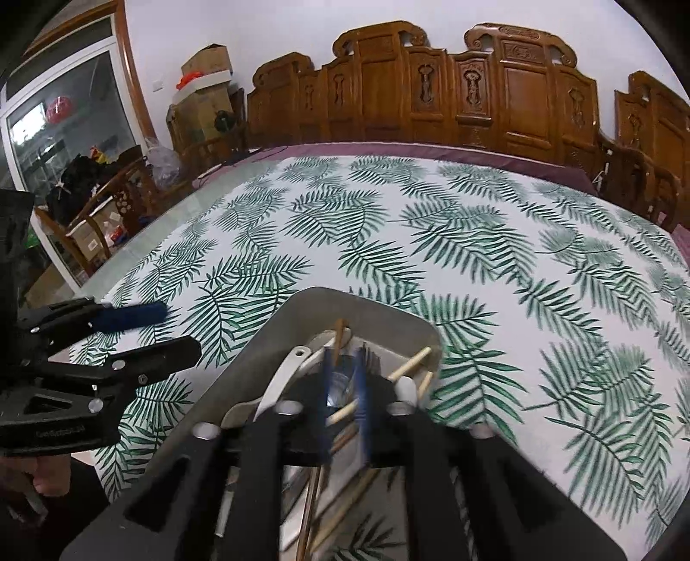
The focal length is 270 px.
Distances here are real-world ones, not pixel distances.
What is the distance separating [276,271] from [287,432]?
0.268m

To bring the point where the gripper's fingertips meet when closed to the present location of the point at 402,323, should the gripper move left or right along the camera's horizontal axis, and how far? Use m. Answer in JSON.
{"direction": "right", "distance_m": 0.040}

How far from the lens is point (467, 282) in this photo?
0.254 m

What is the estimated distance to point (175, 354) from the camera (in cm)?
11.8

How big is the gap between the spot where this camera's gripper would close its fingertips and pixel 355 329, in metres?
0.090

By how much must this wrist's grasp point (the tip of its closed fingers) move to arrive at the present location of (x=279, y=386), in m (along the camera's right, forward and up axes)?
(-0.047, 0.051, -0.032)

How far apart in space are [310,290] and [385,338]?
0.069 meters

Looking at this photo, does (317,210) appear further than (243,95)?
No

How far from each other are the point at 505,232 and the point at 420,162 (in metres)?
0.311

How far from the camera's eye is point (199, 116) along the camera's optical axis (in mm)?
1339

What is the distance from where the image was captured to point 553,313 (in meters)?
0.202

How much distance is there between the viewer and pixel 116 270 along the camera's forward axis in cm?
47.7

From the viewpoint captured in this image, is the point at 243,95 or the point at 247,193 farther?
the point at 243,95

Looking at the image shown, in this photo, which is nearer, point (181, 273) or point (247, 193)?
point (181, 273)

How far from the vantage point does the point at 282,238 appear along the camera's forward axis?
384mm

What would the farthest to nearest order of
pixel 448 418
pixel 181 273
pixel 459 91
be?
pixel 459 91 → pixel 181 273 → pixel 448 418

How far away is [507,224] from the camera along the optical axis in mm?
317

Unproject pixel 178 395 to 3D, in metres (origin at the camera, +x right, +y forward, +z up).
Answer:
(-0.164, 0.213, -0.103)

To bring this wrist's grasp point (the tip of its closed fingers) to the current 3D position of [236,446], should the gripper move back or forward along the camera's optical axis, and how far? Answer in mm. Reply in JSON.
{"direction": "back", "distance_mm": 61}

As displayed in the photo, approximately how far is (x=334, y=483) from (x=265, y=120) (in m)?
1.951

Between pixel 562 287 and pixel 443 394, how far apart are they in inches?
7.45

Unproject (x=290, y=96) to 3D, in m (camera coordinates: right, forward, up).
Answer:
(-0.332, 1.302, 1.214)

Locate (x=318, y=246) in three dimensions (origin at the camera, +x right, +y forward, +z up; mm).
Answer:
(-33, 349, 60)

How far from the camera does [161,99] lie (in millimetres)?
1317

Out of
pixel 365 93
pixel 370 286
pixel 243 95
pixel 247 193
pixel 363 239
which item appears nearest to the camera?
pixel 370 286

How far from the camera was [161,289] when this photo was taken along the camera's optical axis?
0.355 meters

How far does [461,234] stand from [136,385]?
1.162 ft
